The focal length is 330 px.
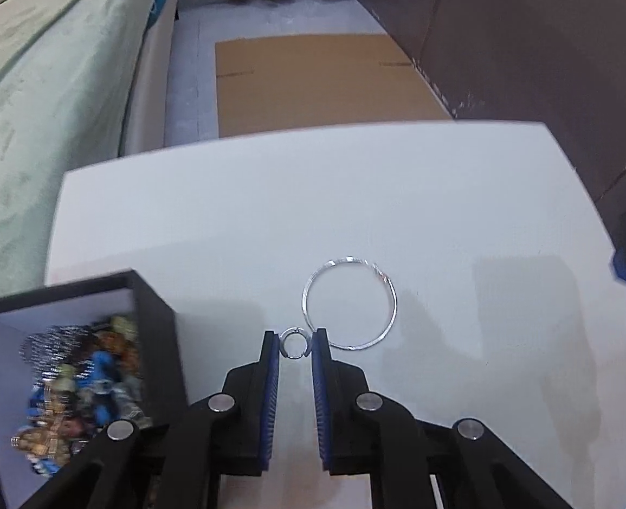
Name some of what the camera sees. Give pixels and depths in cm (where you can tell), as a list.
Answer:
- white table (458,186): 22.5 cm
- big silver hoop (350,303)
- black box (157,316): 13.7 cm
- small silver ring (294,343)

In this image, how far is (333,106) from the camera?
894 millimetres

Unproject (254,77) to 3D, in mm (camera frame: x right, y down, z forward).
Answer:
(-179, -560, 937)

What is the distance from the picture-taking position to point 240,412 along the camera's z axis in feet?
0.245

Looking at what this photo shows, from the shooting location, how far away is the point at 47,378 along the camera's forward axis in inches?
4.70

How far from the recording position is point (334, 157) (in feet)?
0.740

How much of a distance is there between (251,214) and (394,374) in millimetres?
125

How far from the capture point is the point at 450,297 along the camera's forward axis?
0.619 feet

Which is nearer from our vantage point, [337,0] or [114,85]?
[114,85]

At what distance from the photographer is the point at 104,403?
117 mm

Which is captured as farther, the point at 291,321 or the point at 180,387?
the point at 291,321

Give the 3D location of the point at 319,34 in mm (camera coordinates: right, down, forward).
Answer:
(35, -843, 1084)

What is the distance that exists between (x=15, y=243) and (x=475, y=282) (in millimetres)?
331

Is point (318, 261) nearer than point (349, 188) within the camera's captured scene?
Yes

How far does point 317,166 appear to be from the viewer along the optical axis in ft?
0.725

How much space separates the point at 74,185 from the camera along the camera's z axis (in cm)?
20.0

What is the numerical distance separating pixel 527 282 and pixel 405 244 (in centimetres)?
9.5

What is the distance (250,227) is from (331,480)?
150 mm
